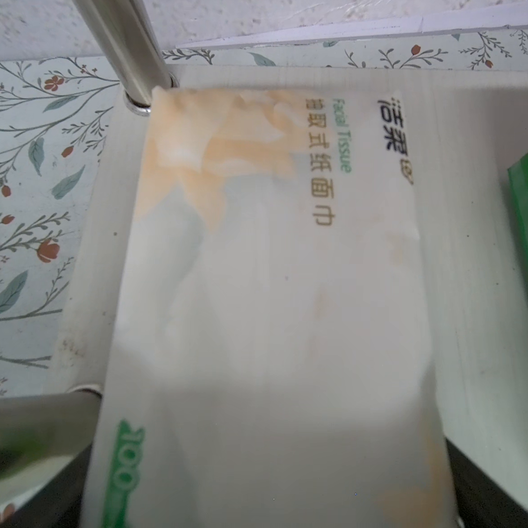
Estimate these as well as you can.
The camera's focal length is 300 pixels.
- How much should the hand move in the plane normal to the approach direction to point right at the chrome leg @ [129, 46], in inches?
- left by 2.7 in, up by 4.2 in
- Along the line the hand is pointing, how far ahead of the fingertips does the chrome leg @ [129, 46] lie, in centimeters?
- 10.5 cm
